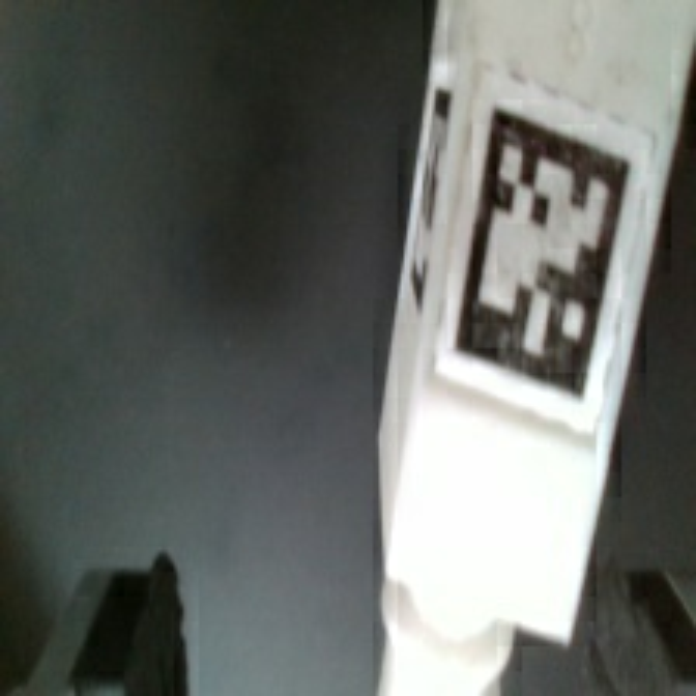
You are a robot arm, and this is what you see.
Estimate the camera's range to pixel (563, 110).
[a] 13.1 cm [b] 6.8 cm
b
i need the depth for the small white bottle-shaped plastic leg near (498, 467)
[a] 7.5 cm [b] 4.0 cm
a
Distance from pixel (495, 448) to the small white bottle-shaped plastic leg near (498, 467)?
0.2 cm
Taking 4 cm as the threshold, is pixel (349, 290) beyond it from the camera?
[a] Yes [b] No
a
